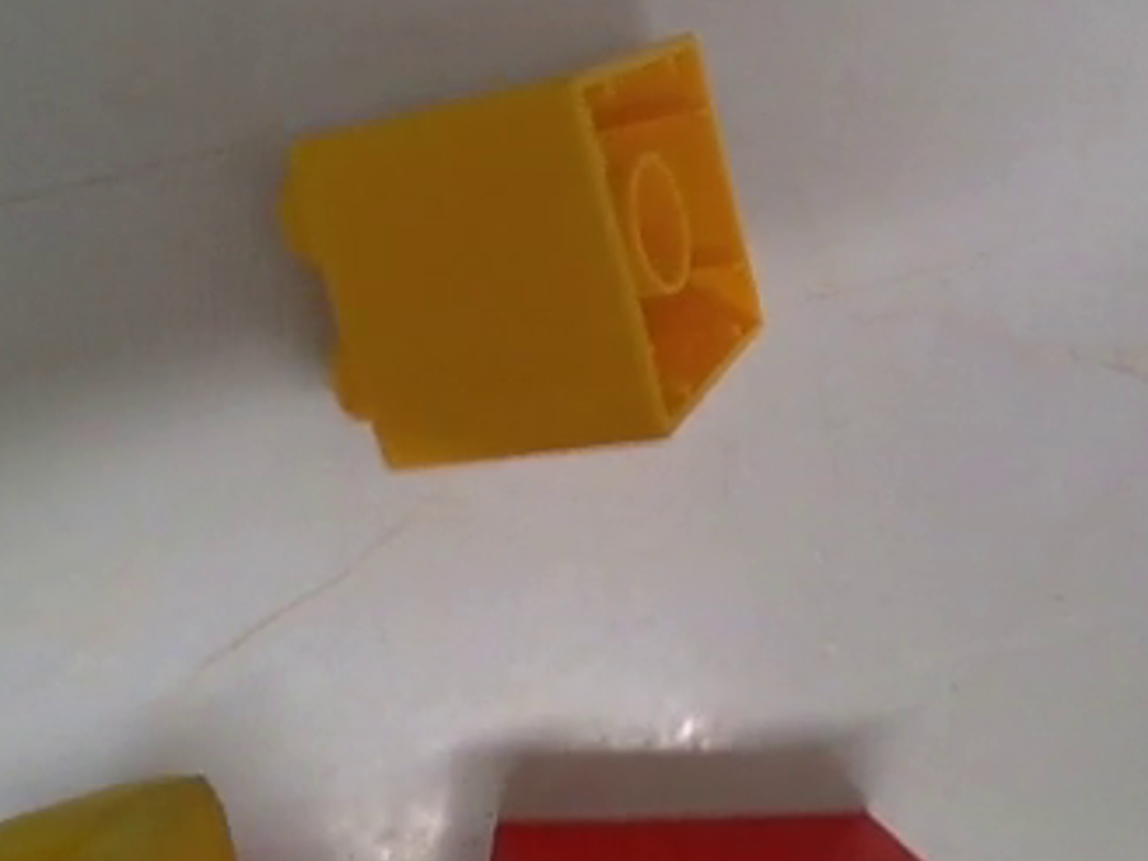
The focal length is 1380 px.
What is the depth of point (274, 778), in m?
0.139
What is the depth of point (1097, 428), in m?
0.173
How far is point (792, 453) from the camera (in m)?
0.157
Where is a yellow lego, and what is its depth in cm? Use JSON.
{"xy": [519, 274], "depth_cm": 11.5}
